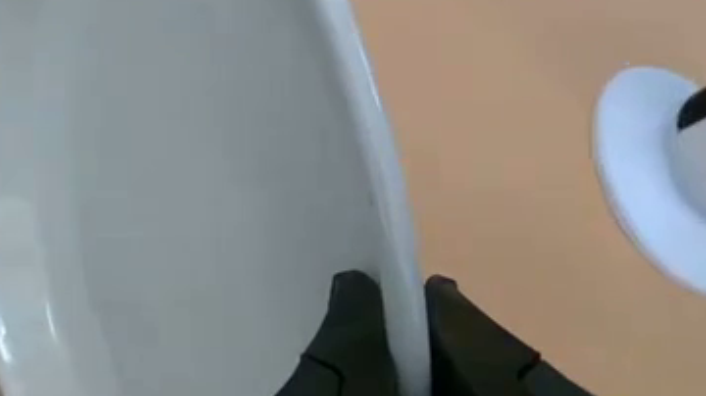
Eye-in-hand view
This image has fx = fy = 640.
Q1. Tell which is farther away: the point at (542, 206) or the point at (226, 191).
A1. the point at (542, 206)

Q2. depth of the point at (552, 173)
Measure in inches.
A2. 25.8 in

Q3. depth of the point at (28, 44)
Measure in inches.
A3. 7.3 in

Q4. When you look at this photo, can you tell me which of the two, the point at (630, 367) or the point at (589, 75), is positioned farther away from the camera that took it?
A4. the point at (589, 75)

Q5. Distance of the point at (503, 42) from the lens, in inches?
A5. 27.4 in

